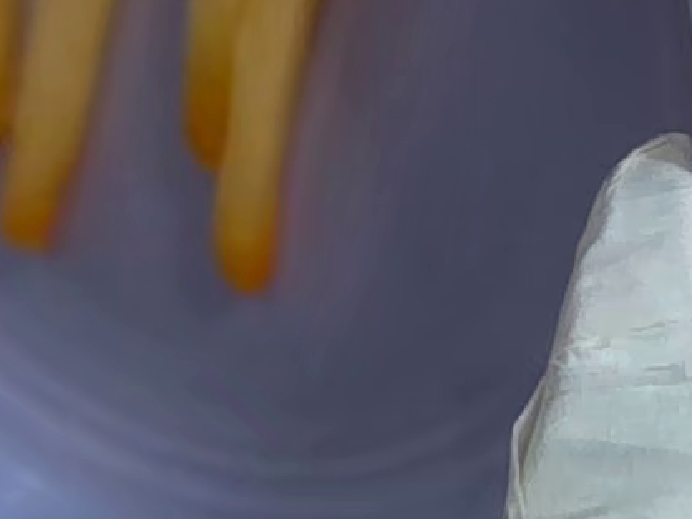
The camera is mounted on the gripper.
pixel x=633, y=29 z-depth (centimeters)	14
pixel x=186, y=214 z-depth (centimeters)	20
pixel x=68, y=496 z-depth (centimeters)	22
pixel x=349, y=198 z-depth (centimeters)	18
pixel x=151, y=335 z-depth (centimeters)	21
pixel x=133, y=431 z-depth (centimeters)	21
